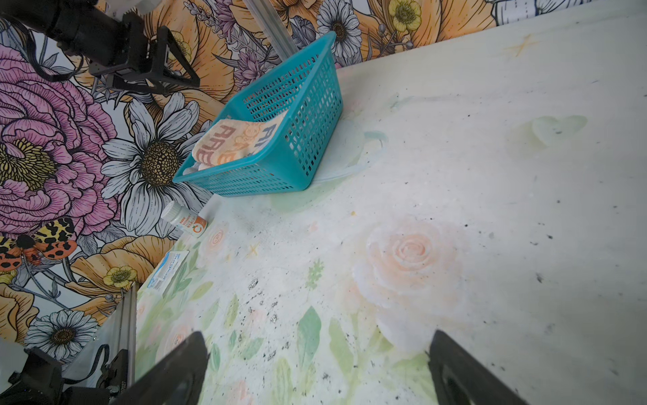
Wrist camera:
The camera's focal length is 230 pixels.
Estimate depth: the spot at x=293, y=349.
Around 9 in.
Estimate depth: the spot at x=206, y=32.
Around 21 in.
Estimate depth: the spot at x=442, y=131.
Around 11 in.
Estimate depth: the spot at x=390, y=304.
Around 8 in.
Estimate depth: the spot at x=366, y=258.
Around 9 in.
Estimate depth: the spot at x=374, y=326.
Around 8 in.
